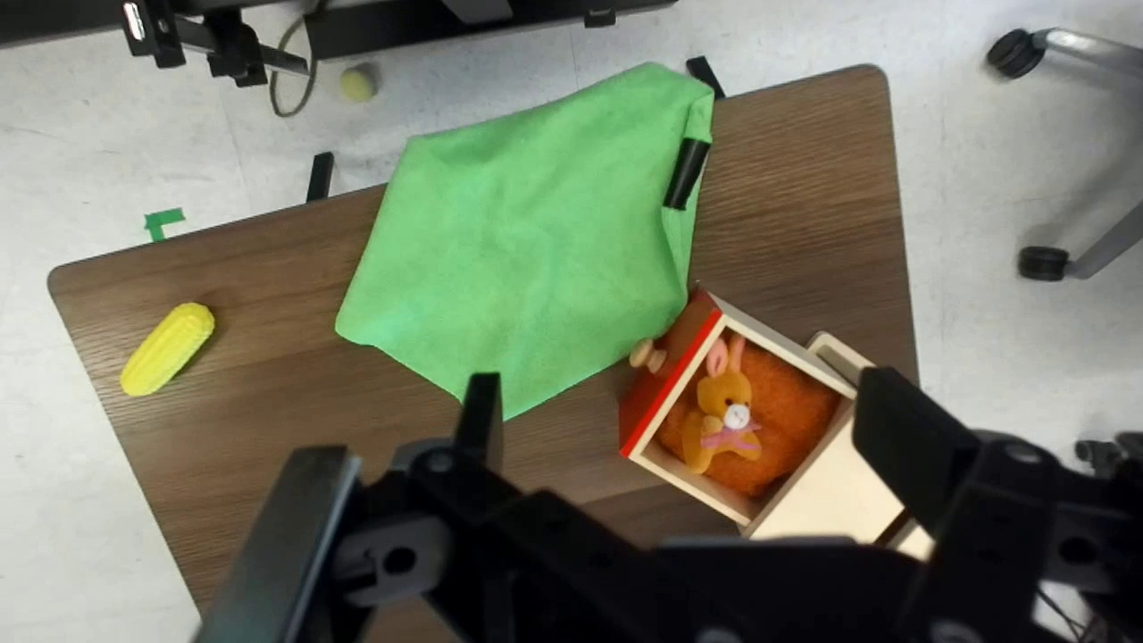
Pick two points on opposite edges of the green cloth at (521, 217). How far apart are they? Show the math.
Actual size ≈ 22.3 cm
Opposite edges: (395, 168), (687, 282)
Size in pixels = sqrt((687 - 395)^2 + (282 - 168)^2) = 313 px
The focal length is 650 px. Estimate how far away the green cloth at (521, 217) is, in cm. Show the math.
Distance from the camera = focal length * actual size / size in pixels = 650 * 22.3 / 313 = 46.3 cm
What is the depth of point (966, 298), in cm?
111.6
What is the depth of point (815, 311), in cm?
49.5
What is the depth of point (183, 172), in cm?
116.5
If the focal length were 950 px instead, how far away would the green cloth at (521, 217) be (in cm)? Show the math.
Distance from the camera = focal length * actual size / size in pixels = 950 * 22.3 / 313 = 67.7 cm
